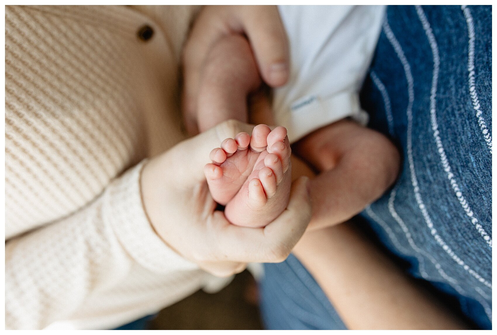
Operator: In this picture, how far from the camera is the point at (28, 163)? Answer in a sentence.
Robot: I'd say 31.7 cm.
Operator: Tell me the distance between the camera and the cuff of sleeve located at (139, 226). Answer in a sentence.
Robot: It's roughly 33.8 cm from the lens.
Operator: distance the point at (69, 249) and the cuff of sleeve located at (139, 226)
Tell me briefly.
Robot: Just about 6.4 cm.
Operator: How far from the camera would you say the point at (69, 249) is? Answer in a sentence.
Robot: It's 34.7 cm away.
Operator: How far into the scene is the point at (79, 95), counting from the camera? Tell me briefly.
Robot: 33.1 cm, roughly.
Operator: Report the depth value at the point at (204, 226). Tell me briefly.
Robot: Close to 31.4 cm.
Operator: How far are the point at (204, 226) and the point at (79, 95) from each other? Tell me briefly.
Robot: Estimated: 14.2 cm.
